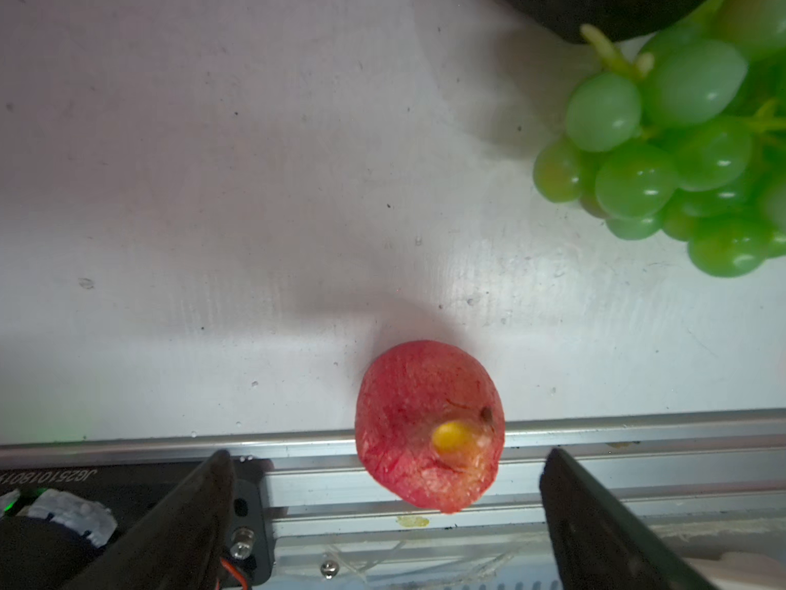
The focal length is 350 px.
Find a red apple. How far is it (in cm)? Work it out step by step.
Pixel: (428, 415)
Endpoints: (357, 406), (504, 443)
Size in pixels = sqrt((504 - 357)^2 + (443 - 406)^2) = 152 px
True size: about 5.4 cm
Depth = focal length * true size / size in pixels = 350 * 5.4 / 152 = 12.4 cm
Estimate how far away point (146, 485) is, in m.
0.169
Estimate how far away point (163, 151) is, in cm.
12.6
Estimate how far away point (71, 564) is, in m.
0.147
